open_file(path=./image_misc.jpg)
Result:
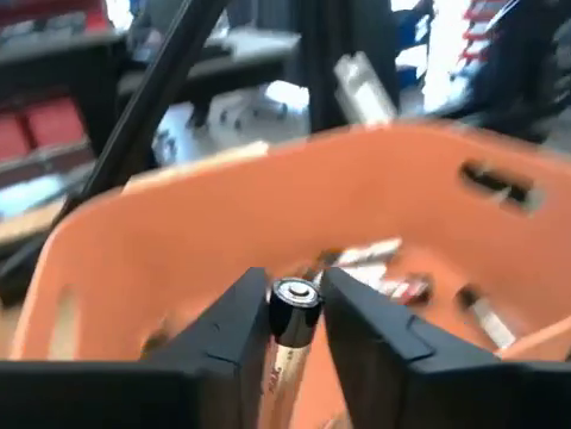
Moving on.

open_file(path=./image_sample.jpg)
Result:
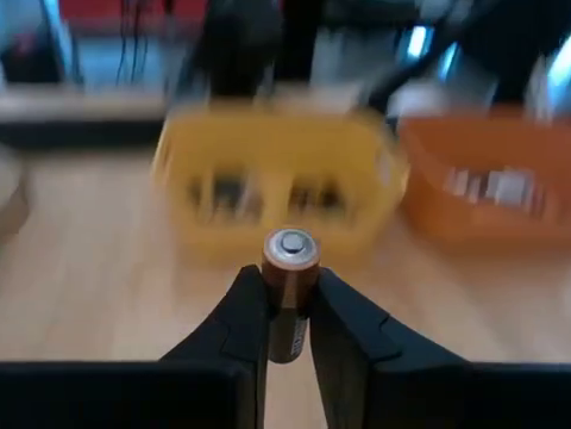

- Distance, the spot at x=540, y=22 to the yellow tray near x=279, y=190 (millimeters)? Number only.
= 361
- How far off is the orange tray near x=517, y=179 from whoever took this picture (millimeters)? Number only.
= 437
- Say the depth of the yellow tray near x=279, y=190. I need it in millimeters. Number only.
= 403
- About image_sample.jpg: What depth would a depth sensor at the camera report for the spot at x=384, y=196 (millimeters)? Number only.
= 324
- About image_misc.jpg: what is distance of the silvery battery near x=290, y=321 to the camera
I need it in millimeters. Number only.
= 89
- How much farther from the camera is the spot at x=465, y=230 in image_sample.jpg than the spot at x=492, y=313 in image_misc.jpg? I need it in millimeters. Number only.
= 178
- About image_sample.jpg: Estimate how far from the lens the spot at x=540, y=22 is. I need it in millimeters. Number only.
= 462
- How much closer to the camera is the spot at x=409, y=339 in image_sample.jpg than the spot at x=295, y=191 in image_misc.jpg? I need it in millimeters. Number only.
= 153
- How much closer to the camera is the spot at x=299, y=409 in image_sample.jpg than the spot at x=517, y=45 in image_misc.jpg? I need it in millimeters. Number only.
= 151
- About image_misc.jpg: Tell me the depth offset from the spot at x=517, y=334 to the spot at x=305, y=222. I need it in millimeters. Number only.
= 54
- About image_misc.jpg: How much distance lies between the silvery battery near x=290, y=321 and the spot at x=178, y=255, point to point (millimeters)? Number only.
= 132
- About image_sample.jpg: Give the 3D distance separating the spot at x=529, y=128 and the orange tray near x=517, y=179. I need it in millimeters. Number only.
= 58
